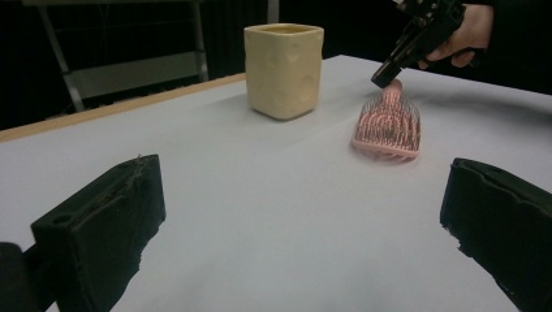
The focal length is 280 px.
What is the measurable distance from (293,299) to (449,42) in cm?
39.5

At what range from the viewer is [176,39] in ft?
5.615

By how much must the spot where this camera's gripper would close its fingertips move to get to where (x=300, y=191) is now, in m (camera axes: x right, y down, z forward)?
(0.012, 0.024, 0.140)

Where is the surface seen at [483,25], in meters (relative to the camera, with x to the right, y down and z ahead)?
(0.276, -0.174, 0.372)

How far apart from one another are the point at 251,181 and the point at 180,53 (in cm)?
172.6

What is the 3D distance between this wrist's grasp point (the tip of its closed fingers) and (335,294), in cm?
9.8

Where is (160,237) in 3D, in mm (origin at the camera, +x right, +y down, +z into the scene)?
(-84, 59, 206)

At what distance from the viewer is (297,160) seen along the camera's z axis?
11.70 inches

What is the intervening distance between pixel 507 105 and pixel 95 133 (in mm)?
589

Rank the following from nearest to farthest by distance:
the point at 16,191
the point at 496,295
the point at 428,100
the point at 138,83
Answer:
the point at 496,295
the point at 16,191
the point at 428,100
the point at 138,83

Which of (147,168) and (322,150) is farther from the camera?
(322,150)

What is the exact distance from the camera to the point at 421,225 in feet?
0.718

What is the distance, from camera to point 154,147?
1.041ft

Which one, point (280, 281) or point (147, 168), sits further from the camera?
point (280, 281)

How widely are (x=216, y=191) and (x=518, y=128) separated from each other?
395mm

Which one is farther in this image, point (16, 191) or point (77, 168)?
point (77, 168)

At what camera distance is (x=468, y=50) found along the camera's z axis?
39.8cm

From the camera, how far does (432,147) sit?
12.71 inches

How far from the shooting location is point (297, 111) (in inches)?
14.89

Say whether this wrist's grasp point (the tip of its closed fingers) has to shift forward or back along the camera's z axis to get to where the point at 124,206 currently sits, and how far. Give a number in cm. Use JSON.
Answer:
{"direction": "back", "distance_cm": 4.3}

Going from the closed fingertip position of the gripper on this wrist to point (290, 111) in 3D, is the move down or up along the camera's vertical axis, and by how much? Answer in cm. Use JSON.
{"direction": "up", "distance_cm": 6.7}

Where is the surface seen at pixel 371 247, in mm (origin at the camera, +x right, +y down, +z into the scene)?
(68, 65, 200)

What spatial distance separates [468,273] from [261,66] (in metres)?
0.293

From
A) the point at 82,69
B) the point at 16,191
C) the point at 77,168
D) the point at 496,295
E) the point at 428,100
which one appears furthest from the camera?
the point at 82,69

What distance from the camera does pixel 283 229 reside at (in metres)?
0.215

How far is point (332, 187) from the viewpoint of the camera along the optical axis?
0.850 feet
